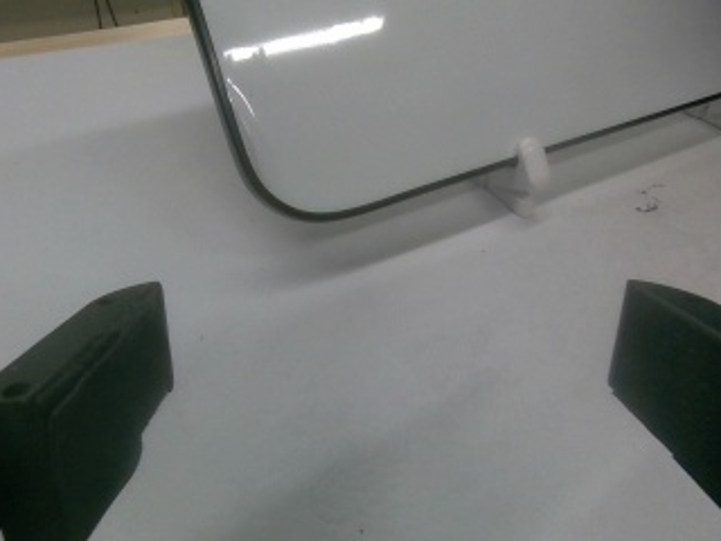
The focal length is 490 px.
the spot at (48, 260) or the spot at (192, 77) farther away - The spot at (192, 77).
the spot at (192, 77) to the spot at (559, 246) dist - 24 centimetres.
distance from the spot at (503, 82) to the spot at (221, 66) - 12 centimetres.
dist the spot at (555, 127) to the spot at (350, 125) - 10 centimetres.
the spot at (221, 66) or the spot at (503, 82) in front - The spot at (221, 66).
distance camera to the spot at (350, 125) - 19 centimetres.
